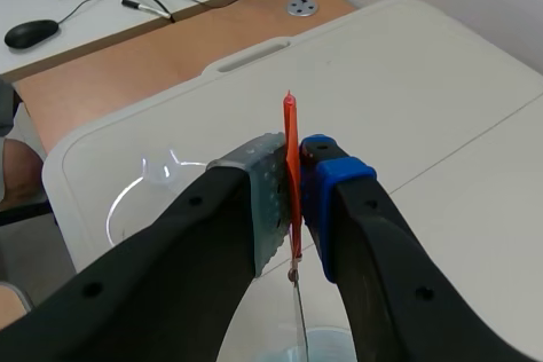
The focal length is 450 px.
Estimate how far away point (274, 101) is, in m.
0.527
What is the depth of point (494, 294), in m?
0.382
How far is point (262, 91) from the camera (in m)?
0.538
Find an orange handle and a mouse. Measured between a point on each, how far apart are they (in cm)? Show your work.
Orange handle: pixel (293, 170), depth: about 12.1 cm
Mouse: pixel (30, 34), depth: about 91.2 cm
Offset in the image plane: about 66.6 cm
Depth offset = 91.2 - 12.1 = 79.1 cm
Distance = sqrt(offset in the image plane^2 + depth offset^2) = sqrt(66.6^2 + 79.1^2) = 103.4 cm
